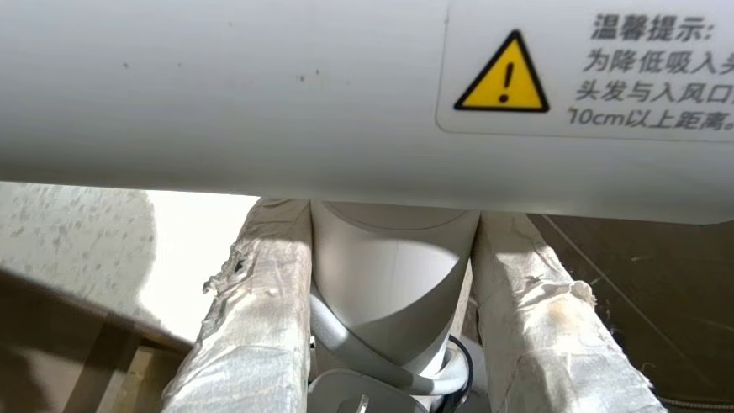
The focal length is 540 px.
more distant of the point at [84, 364] / the point at [21, 200]:
The point at [84, 364]
the point at [75, 333] depth (from camera):
727 millimetres
camera-to-point at [13, 224] distance:
256 millimetres
distance from the point at [38, 405] to the point at [13, 224]:
561 millimetres
the point at [11, 320] observed depth:
678 millimetres
farther from lens, the point at [129, 250] or the point at [38, 405]:
The point at [38, 405]
the point at [84, 364] distance from the point at [11, 320]:
112 millimetres
